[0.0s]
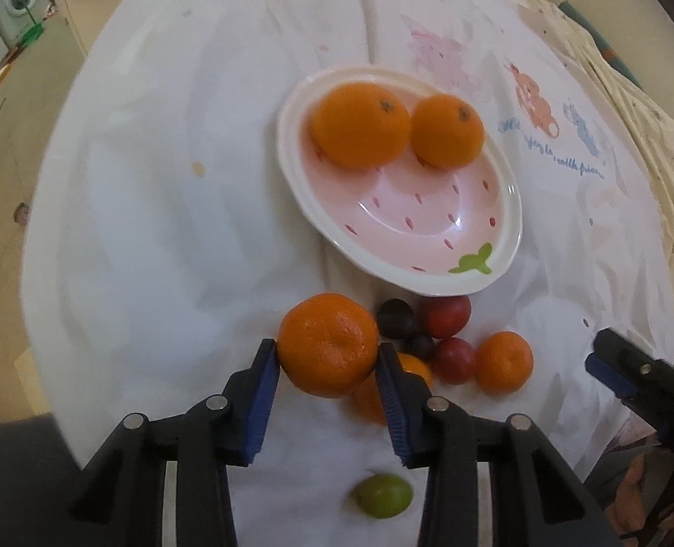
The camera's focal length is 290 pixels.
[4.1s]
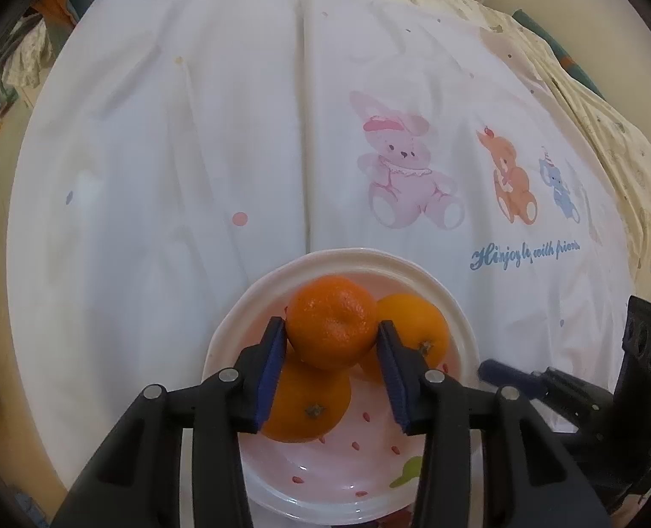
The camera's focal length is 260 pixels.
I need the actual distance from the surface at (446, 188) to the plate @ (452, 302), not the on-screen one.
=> ~115 mm
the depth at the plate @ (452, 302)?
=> ~181 mm
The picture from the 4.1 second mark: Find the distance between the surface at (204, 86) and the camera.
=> ~177 mm
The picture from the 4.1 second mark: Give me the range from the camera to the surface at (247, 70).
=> ~193 mm
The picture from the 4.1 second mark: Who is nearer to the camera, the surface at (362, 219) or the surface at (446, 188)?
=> The surface at (362, 219)
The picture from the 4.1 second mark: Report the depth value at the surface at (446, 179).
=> ~232 mm
